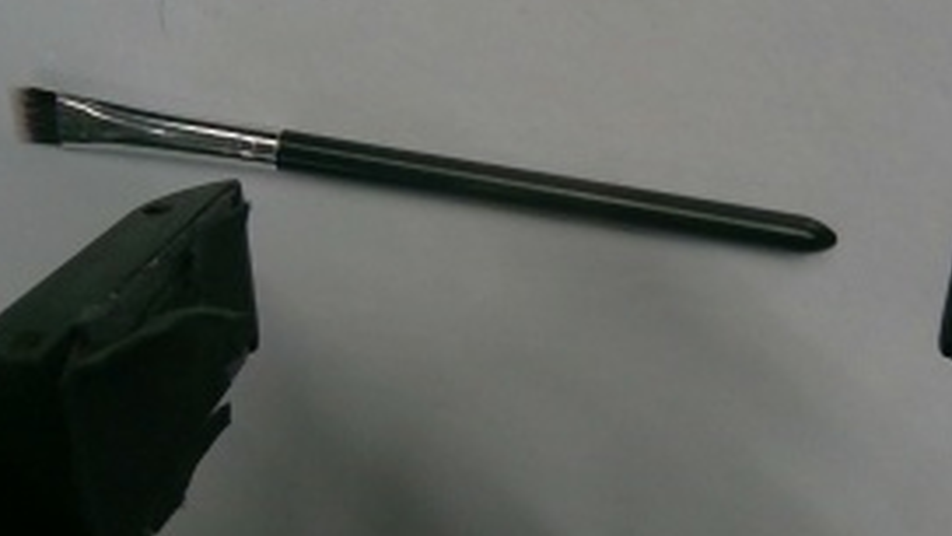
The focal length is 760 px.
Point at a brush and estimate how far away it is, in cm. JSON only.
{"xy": [68, 120], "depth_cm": 13.8}
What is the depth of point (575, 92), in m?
0.146
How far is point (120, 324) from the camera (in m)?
0.067
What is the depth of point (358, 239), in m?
0.141
